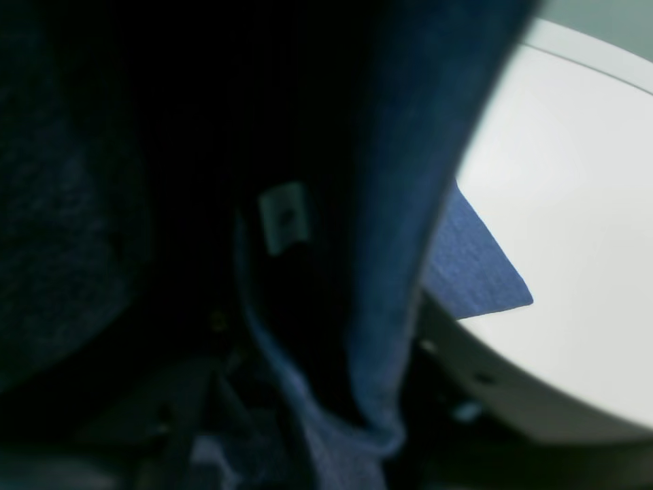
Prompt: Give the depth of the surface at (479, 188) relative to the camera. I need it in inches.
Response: The surface at (479, 188) sits about 10.9 in away.

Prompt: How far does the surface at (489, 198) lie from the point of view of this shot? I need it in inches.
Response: I'd say 10.7 in.

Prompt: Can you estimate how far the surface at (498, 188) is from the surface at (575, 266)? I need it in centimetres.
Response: Roughly 7.2 cm in a straight line.

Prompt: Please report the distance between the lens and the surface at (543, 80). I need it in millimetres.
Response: 349 mm.

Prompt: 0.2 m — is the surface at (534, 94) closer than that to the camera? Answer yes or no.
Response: no

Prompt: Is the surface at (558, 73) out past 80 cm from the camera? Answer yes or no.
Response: no

